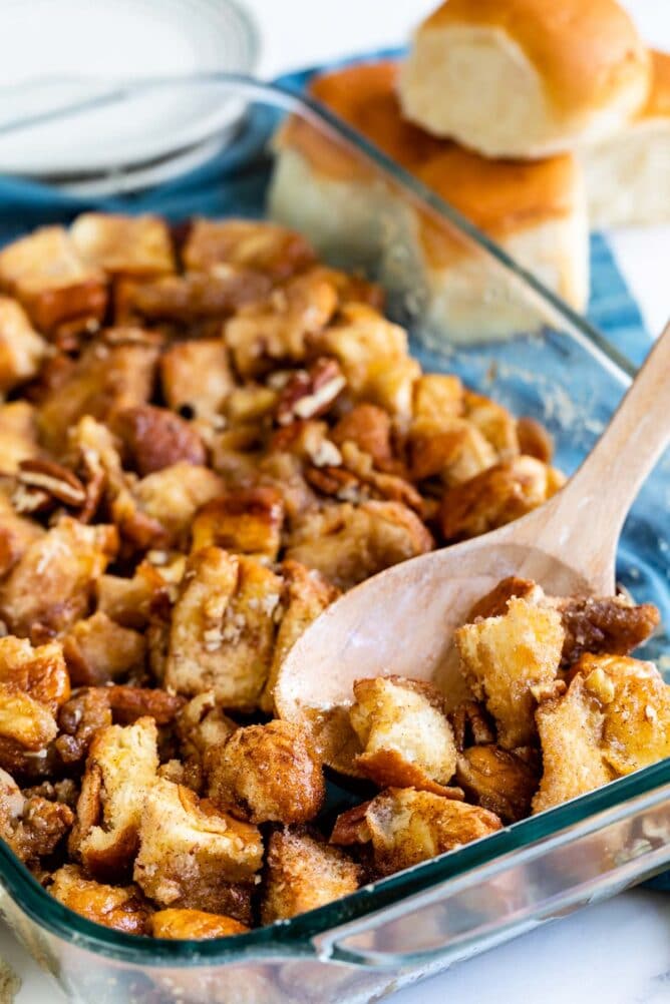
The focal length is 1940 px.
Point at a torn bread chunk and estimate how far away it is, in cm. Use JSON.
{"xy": [413, 827], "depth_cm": 42.1}
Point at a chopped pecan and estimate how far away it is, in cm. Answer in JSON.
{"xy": [81, 722], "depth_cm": 45.4}
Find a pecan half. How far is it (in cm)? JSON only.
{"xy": [46, 486], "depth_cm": 51.2}
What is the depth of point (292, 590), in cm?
47.2
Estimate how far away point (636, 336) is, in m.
0.614
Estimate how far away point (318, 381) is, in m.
0.539
